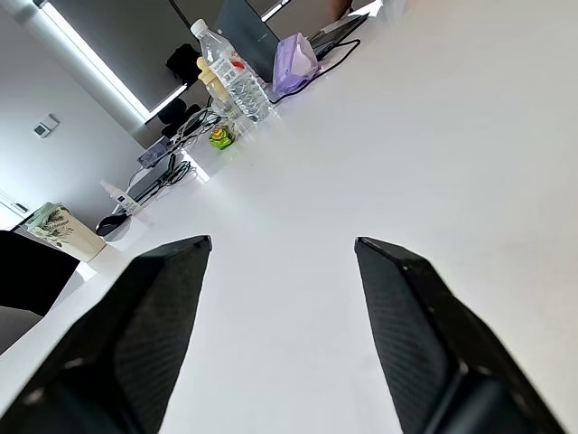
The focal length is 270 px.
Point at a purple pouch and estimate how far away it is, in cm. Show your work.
Position in the image: (295, 61)
Opposite edges: (274, 72), (313, 54)
Apparent size = √((313 - 274)² + (72 - 54)²) = 43 px
Physical size ≈ 9.4 cm
Distance = focal length × physical size / apparent size = 270 × 9.4 / 43 = 59.0 cm
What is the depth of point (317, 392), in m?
0.140
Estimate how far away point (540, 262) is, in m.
0.123
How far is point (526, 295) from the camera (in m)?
0.118
